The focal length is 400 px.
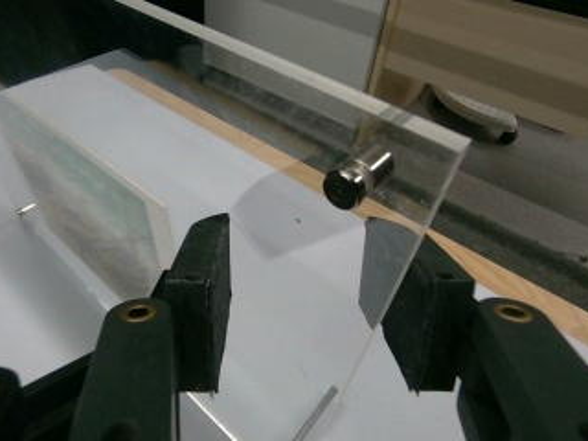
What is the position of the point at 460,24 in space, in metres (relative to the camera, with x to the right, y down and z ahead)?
(0.473, -0.560, 1.170)

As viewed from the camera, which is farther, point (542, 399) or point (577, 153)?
point (577, 153)

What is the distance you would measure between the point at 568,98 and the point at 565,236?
44.9 cm

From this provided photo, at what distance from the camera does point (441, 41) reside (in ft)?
4.019

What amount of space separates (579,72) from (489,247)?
0.515 m

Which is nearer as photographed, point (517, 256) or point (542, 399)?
point (542, 399)

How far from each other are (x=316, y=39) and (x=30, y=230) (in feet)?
4.234

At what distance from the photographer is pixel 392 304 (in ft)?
0.301

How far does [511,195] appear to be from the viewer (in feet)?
4.734

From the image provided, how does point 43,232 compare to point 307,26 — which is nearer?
point 43,232

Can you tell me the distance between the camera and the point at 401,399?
0.902 feet

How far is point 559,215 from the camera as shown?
138.6 centimetres

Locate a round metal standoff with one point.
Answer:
[359,175]

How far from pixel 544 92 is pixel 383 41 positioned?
49.2 cm

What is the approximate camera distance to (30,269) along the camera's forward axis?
1.037 feet

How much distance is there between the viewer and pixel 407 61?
1.321m

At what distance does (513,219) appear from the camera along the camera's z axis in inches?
53.38

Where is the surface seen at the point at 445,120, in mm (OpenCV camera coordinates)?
(647, -430, 1758)
